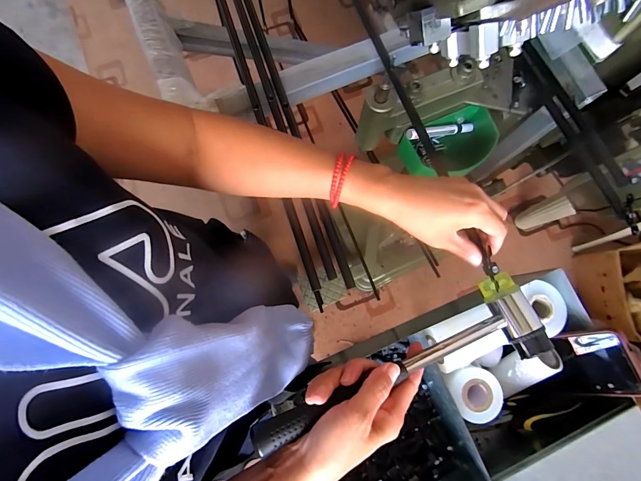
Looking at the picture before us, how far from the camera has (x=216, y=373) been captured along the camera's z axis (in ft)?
0.659

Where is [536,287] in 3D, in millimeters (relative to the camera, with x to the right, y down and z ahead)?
(283, 62, 438)

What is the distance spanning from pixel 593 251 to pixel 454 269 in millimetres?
521

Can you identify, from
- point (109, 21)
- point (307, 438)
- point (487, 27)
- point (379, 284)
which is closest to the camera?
point (487, 27)

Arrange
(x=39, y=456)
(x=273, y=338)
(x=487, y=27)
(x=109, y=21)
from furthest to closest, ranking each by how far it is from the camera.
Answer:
(x=109, y=21) → (x=273, y=338) → (x=487, y=27) → (x=39, y=456)

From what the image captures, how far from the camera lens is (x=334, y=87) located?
42.8cm

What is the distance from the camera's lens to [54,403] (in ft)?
0.479

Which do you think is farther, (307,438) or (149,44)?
(149,44)

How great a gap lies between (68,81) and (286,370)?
0.298 meters

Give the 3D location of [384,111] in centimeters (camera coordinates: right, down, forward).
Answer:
(8.3, -16.8, 43.6)

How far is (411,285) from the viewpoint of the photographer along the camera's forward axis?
130.5cm

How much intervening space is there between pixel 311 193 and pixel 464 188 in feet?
0.463

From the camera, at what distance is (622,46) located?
387mm

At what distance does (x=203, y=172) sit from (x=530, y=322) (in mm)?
326

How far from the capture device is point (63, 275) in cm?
14.3

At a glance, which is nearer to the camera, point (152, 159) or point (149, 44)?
point (152, 159)

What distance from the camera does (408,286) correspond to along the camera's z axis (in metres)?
1.309

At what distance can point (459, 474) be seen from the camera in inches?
18.11

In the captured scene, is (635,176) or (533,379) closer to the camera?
(635,176)

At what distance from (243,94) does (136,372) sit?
13.58 inches

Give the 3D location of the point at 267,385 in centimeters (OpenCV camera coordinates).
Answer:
(-4.7, 13.0, 29.9)

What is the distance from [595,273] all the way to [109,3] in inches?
90.31

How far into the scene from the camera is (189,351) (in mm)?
178
